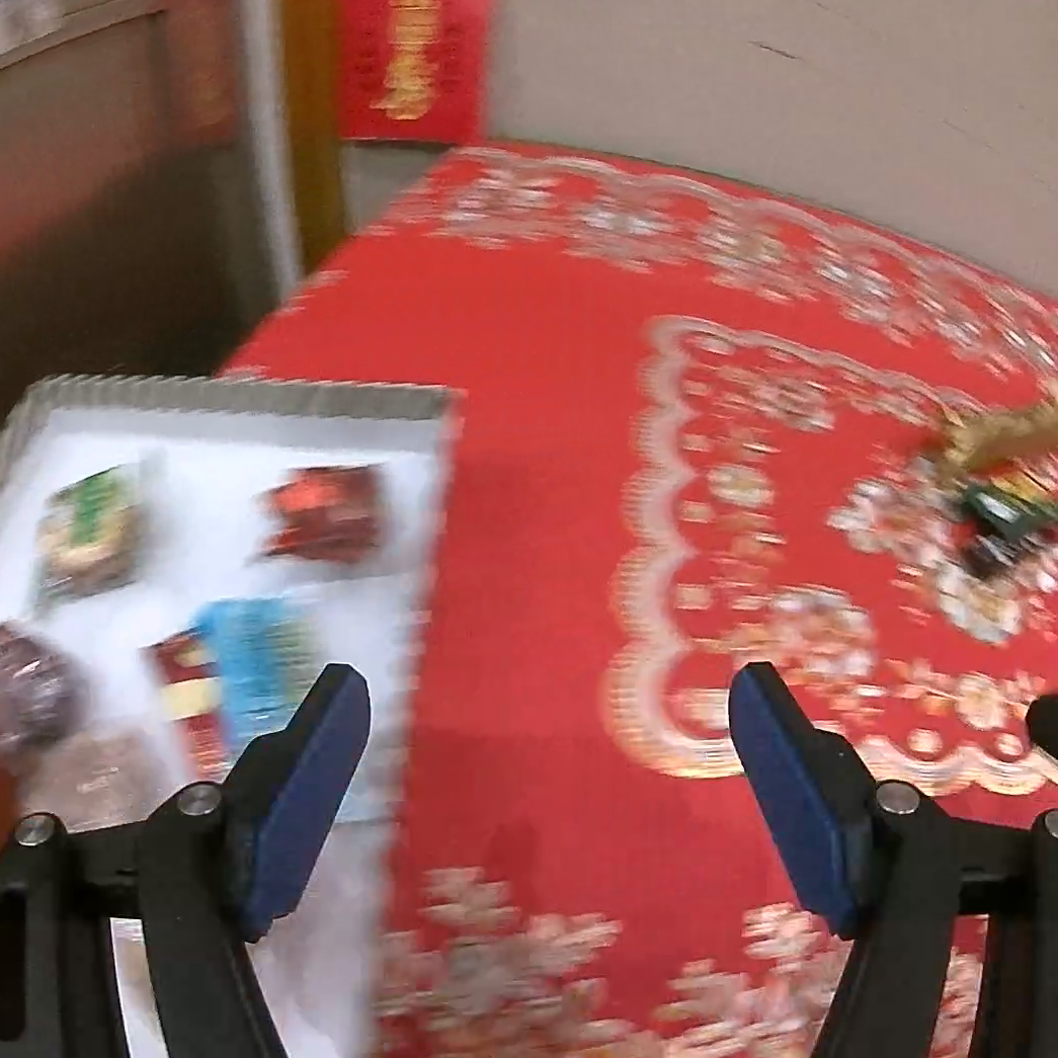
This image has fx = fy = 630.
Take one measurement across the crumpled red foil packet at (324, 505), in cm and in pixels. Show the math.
True size ≈ 3.4 cm
Edges: (324, 467), (324, 563)
Size in the image = 563 - 467 = 96 px
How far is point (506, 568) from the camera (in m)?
0.244
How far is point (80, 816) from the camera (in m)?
0.130
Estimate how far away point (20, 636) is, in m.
0.163
